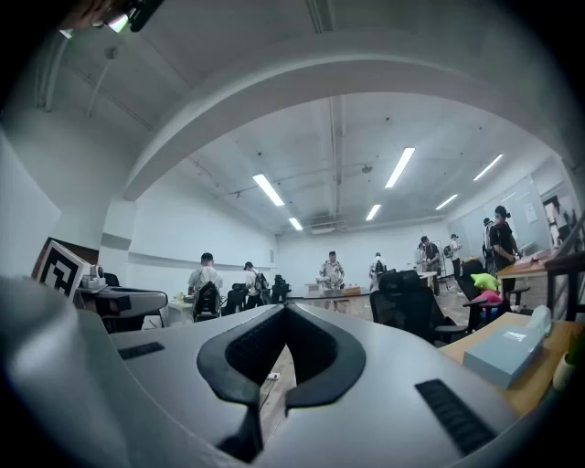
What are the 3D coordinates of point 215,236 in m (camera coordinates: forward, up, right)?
(3.005, -0.026, -1.741)

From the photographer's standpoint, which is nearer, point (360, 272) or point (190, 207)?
point (190, 207)

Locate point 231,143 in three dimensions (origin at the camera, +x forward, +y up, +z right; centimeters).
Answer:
(203.5, 157.6, -100.3)

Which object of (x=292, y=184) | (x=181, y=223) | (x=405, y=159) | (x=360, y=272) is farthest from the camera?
(x=360, y=272)

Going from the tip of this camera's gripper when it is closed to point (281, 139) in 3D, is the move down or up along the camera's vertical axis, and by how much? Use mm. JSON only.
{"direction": "up", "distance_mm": 1731}

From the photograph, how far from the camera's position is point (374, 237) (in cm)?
503.3

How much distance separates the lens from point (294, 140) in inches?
86.08

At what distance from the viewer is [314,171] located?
293.4 centimetres

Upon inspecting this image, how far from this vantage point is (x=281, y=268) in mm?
5720

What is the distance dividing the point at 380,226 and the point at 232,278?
18.405 feet

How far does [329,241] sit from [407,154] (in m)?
4.165

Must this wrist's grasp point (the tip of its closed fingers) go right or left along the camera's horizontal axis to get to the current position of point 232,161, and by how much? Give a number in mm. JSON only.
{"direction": "left", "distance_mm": 1108}

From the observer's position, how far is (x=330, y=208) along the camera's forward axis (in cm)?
485.4

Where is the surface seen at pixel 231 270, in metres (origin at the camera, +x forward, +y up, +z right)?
(3.357, -0.901, -1.497)

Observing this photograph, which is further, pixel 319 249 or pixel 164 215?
pixel 319 249

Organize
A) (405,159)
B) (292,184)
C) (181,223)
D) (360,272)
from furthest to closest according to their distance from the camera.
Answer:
(360,272) > (292,184) > (181,223) > (405,159)

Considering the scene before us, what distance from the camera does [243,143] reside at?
2115 millimetres

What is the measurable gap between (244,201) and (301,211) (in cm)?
202.7

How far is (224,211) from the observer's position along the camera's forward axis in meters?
3.399

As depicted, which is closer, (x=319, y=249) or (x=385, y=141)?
(x=385, y=141)

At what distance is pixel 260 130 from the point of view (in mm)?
1918

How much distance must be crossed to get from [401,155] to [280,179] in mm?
2506

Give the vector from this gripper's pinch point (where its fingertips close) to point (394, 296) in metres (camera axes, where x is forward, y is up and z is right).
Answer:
(0.835, -0.461, 0.881)

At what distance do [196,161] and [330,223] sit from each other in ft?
15.721

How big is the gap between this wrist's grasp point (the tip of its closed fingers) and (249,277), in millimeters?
3172

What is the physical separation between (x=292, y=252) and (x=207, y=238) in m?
3.593

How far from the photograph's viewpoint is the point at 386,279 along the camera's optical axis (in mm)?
1039
